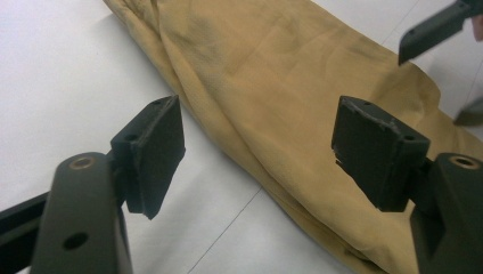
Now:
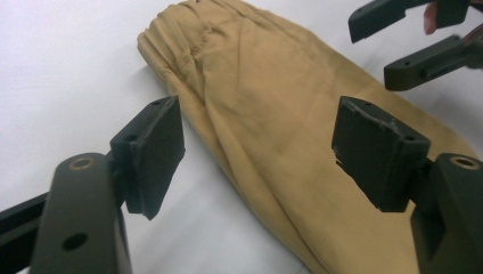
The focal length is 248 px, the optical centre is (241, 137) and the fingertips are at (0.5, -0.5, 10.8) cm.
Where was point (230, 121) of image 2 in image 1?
[184, 50]
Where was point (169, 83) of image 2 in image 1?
[127, 21]
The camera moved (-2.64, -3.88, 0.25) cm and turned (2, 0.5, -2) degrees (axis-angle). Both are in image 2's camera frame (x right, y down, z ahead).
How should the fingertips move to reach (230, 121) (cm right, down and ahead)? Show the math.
Match in image 1: (184, 50)
Lens distortion: small
Corrected for the turn = (184, 50) rotated by (-2, -0.5, 2) degrees = (185, 58)
Disparity in y = 58 − 121 = -63 px
Pixels from centre = 58 − 137 = -79 px
Depth = (focal length × move down − pixels from centre × move ahead) ÷ disparity = (248 × (-3.88) − (-79) × 0.25) ÷ (-63) = (-962.24 − (-19.75)) ÷ (-63) = -942.49 ÷ (-63) = 15.0 cm
Right of the camera = (x − centre x) × depth ÷ focal length = (230 − 241) × 15.0 ÷ 248 = -0.7 cm
Down from the camera = (y − centre y) × depth ÷ focal length = (121 − 137) × 15.0 ÷ 248 = -1.0 cm
Offset = (right, down, depth) − fingertips = (-0.7, -1.0, 15.0) − (0.5, -0.5, 10.8) = (-1.2, -0.5, 4.2) cm
Is that point where the fingertips would close? no
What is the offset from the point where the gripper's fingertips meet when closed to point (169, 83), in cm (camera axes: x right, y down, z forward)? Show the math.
Match in image 1: (127, 21)
Lens distortion: small
Corrected for the turn = (127, 21) rotated by (-2, -0.5, 2) degrees = (130, 27)
Disparity in y = 27 − 83 = -56 px
Pixels from centre = 27 − 137 = -110 px
Depth = (focal length × move down − pixels from centre × move ahead) ÷ disparity = (248 × (-3.88) − (-110) × 0.25) ÷ (-56) = (-962.24 − (-27.5)) ÷ (-56) = -934.74 ÷ (-56) = 16.7 cm
Right of the camera = (x − centre x) × depth ÷ focal length = (169 − 241) × 16.7 ÷ 248 = -4.8 cm
Down from the camera = (y − centre y) × depth ÷ focal length = (83 − 137) × 16.7 ÷ 248 = -3.6 cm
Offset = (right, down, depth) − fingertips = (-4.8, -3.6, 16.7) − (0.5, -0.5, 10.8) = (-5.3, -3.1, 5.9) cm
Is that point where the fingertips would close? no
